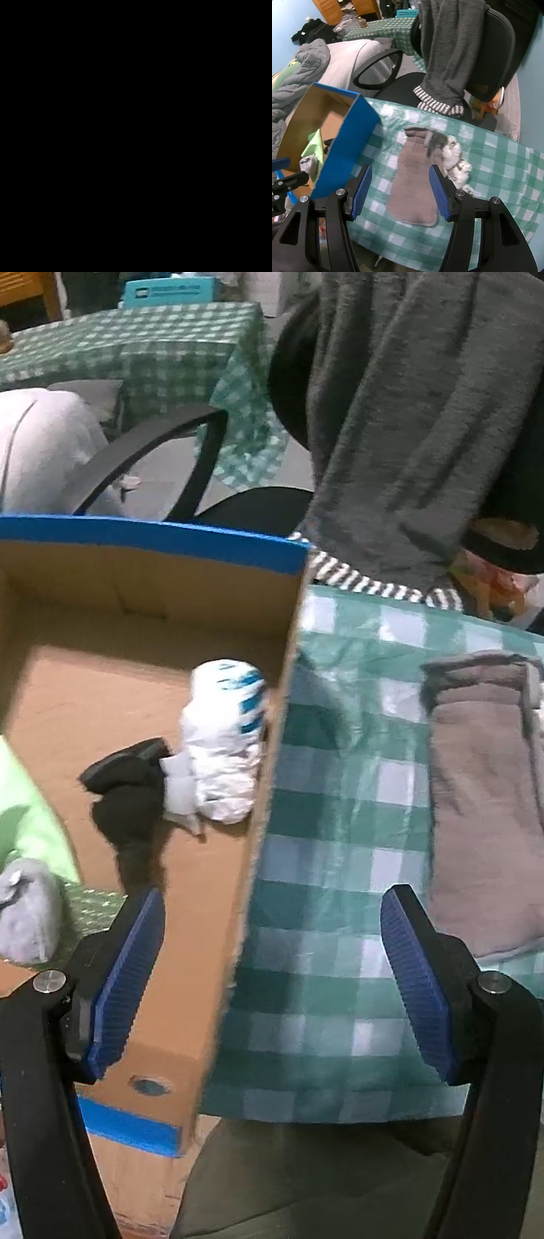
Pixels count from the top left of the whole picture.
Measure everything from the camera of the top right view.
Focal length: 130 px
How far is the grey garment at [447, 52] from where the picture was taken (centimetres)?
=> 41 centimeters
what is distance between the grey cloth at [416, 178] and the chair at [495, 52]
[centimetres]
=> 43 centimeters
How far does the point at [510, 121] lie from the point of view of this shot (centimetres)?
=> 55 centimeters
